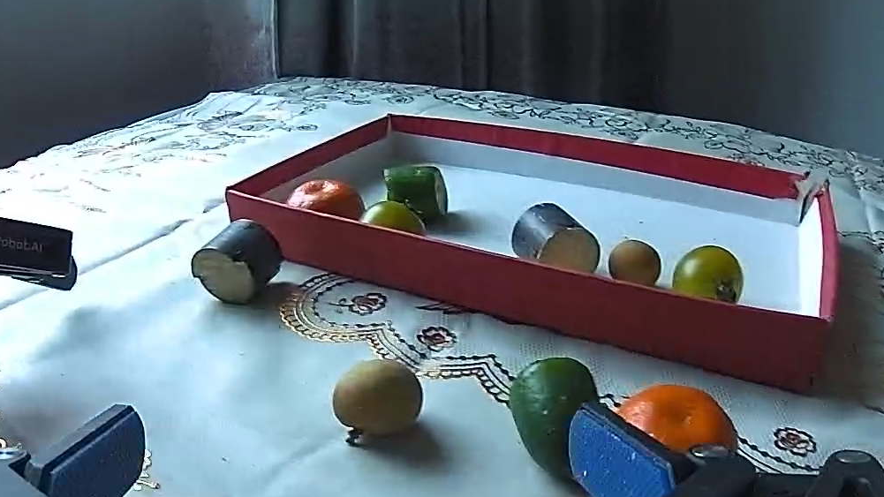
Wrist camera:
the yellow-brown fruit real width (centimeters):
3
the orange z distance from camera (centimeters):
18
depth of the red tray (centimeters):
27
